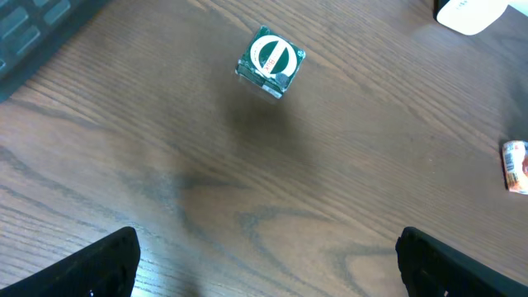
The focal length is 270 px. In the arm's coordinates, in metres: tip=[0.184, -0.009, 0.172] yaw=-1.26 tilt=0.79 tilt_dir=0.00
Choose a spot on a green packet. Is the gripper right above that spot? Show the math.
Green packet: pixel (270, 61)
Spot straight below the gripper: (209, 232)
Gap right in the image ~ 0.054 m
Gap up in the image ~ 0.187 m
Image right, in the arm's axes = (cos(yaw), sin(yaw)) = (cos(-1.26), sin(-1.26)) = (0.306, -0.952)
Image up, in the arm's axes = (-sin(yaw), cos(yaw)) = (0.952, 0.306)
Move = gap right * image right + gap up * image up = 0.054 * (0.306, -0.952) + 0.187 * (0.952, 0.306) = (0.195, 0.006) m
Target = tip + move = (0.184, -0.009) + (0.195, 0.006) = (0.379, -0.003) m
Length of the move = sqrt(0.195**2 + 0.006**2) = 0.195 m
Lined up (within 0.02 m)? 0.195 >= 0.02, so no
